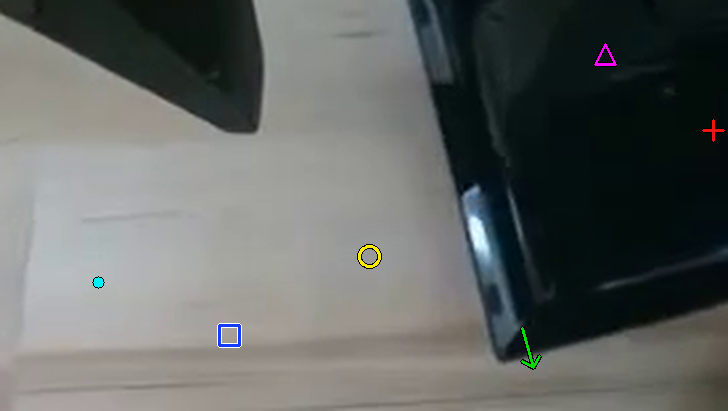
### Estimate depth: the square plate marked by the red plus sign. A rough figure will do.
110 mm

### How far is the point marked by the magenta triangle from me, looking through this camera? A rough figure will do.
79 mm

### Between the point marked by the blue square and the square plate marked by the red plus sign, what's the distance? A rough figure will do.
73 mm

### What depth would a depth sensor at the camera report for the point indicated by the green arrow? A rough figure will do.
114 mm

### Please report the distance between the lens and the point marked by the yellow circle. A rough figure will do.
123 mm

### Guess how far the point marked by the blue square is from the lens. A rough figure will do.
124 mm

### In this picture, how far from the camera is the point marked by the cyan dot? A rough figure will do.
131 mm

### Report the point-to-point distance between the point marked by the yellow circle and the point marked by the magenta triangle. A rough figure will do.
53 mm

